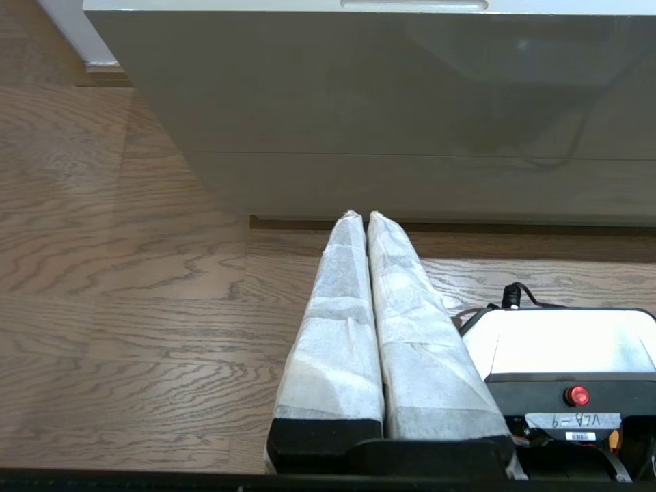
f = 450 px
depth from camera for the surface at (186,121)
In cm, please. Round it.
The surface at (186,121) sits about 55 cm away.
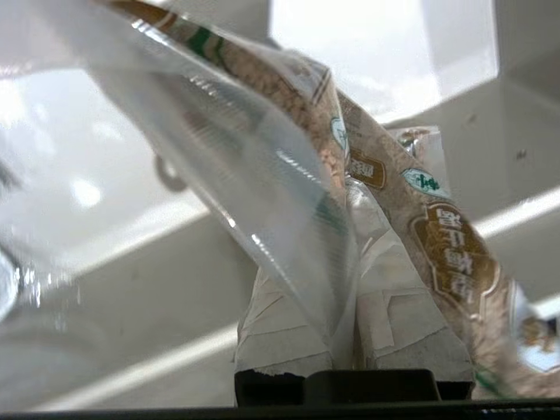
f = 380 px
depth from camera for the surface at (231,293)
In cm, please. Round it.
The surface at (231,293) sits about 31 cm away.
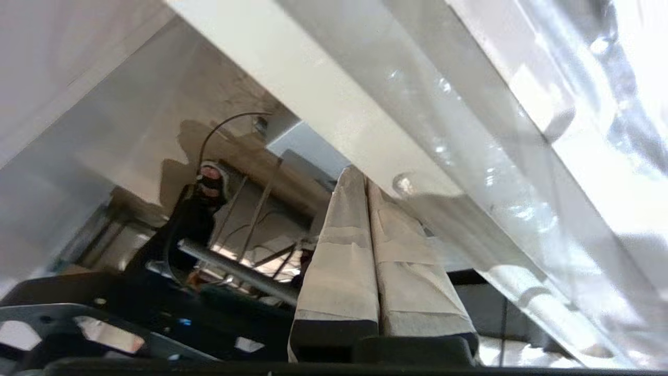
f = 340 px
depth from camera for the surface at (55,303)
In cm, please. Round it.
The surface at (55,303) sits about 16 cm away.
